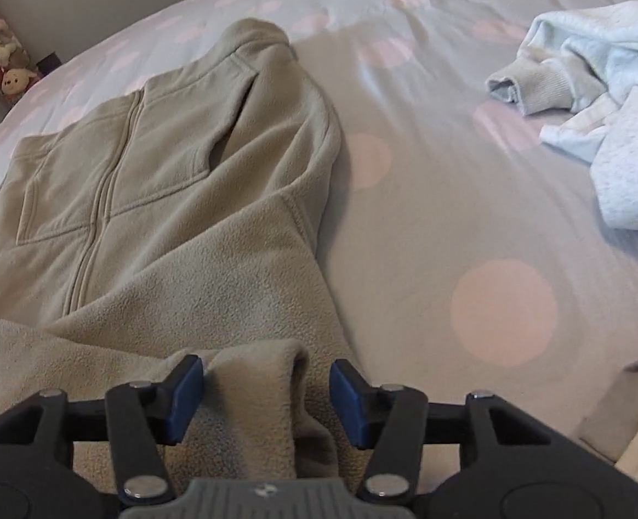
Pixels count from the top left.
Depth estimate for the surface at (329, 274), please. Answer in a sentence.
The distance from the camera to the surface at (329, 274) comes out to 0.285 meters.

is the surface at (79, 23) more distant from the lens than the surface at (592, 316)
Yes.

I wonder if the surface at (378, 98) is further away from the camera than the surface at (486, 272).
Yes.

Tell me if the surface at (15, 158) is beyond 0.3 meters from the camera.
Yes.

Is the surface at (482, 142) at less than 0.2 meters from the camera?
No.

